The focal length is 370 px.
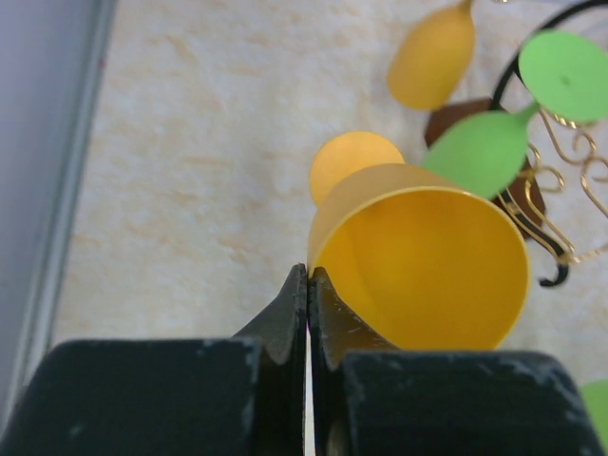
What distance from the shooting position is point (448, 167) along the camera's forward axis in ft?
1.18

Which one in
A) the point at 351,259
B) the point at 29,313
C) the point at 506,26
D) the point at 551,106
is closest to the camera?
the point at 351,259

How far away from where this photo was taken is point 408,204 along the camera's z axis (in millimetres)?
191

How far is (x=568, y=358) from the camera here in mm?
490

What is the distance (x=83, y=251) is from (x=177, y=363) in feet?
1.68

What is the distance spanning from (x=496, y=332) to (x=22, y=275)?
547 mm

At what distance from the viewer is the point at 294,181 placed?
0.51 metres

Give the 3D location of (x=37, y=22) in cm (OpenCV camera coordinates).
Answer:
(-34.9, -26.5, 47.2)

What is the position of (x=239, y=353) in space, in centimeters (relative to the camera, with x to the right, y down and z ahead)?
(-0.6, 1.2, 3.4)

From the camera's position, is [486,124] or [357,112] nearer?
[486,124]

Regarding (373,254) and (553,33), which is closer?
(373,254)

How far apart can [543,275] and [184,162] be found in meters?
0.52

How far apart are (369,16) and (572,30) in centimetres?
33.2

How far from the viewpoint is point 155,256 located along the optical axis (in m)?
0.47

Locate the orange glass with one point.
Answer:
(418, 257)

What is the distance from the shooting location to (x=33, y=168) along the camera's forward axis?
1.583 ft

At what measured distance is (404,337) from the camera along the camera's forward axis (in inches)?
6.83

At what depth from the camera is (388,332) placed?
0.585ft
